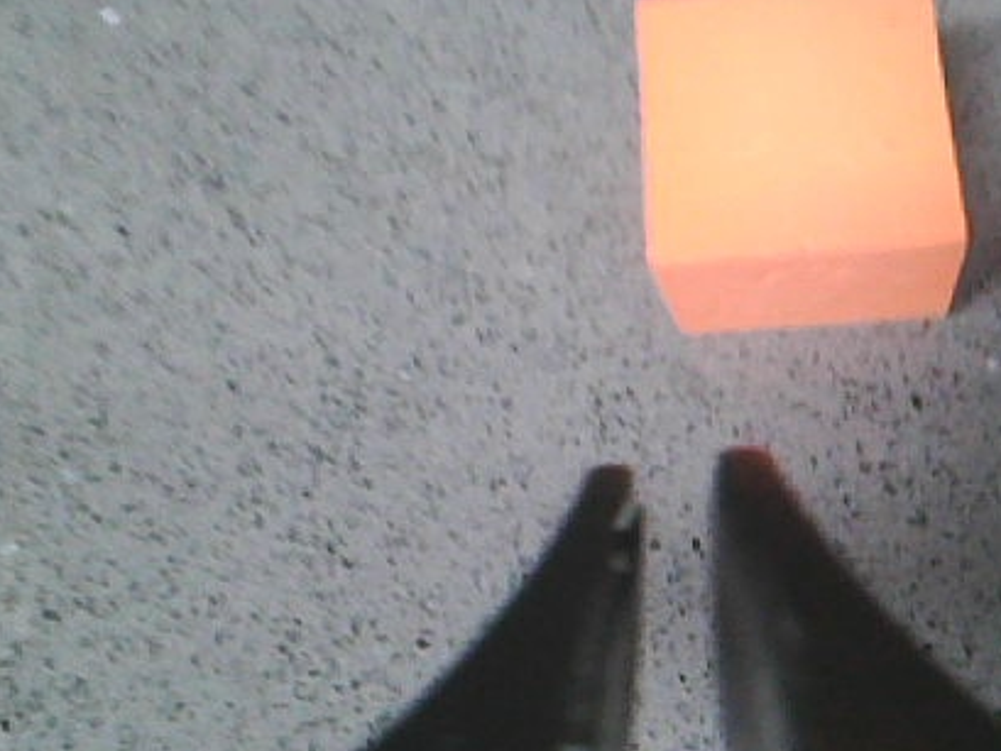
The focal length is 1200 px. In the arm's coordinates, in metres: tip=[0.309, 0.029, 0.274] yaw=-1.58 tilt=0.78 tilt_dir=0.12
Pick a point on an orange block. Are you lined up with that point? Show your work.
Orange block: pixel (803, 189)
Spot straight below the gripper: (794, 657)
Gap right in the image ≈ 0.010 m
Gap up in the image ≈ 0.080 m
Image right, in the arm's axes = (cos(yaw), sin(yaw)) = (cos(-1.58), sin(-1.58)) = (-0.009, -1.000)
Image up, in the arm's axes = (-sin(yaw), cos(yaw)) = (1.000, -0.009)
Move = gap right × image right + gap up × image up = 0.010 × (-0.009, -1.000) + 0.080 × (1.000, -0.009) = (0.080, -0.011) m
Goal = tip + move = (0.309, 0.029) + (0.080, -0.011) = (0.389, 0.018) m
Distance to move = √(0.080² + (-0.011)²) = 0.081 m
Lined up (within 0.02 m)? 0.081 ≥ 0.02, so no
